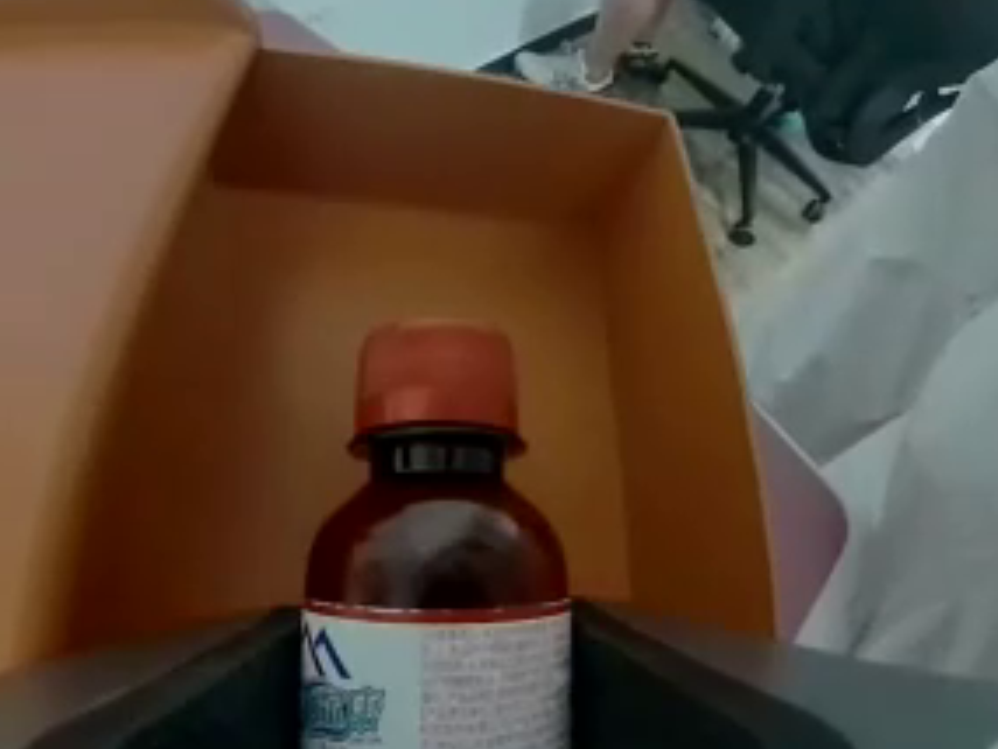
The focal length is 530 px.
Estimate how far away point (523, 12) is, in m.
1.037
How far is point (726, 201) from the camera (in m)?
1.157
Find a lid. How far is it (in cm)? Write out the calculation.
Pixel: (425, 372)
Edges: (437, 423), (440, 322)
Size in pixels = √((440 − 437)² + (423 − 322)²) = 101 px
Real size ≈ 1.9 cm
Distance from the camera = focal length × real size ÷ size in pixels = 530 × 1.9 ÷ 101 = 10.0 cm
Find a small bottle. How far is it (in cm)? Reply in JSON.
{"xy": [432, 631], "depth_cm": 7.5}
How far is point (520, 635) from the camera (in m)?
0.078
